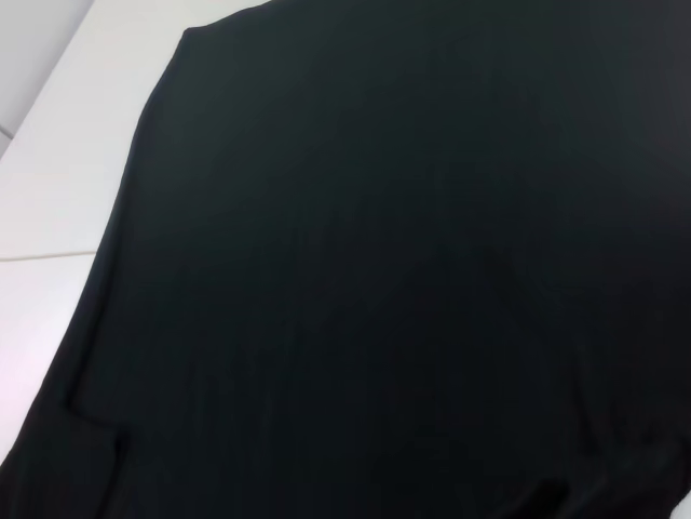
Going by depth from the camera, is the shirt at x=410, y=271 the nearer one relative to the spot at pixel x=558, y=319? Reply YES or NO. NO
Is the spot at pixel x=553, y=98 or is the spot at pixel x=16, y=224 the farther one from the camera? The spot at pixel x=16, y=224
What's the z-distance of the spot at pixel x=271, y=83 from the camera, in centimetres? 60.6 cm
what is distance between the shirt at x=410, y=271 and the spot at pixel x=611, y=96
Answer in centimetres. 15.9 cm
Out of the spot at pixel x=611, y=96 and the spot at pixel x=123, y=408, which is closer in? The spot at pixel x=611, y=96
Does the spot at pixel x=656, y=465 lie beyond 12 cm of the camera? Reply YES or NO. YES
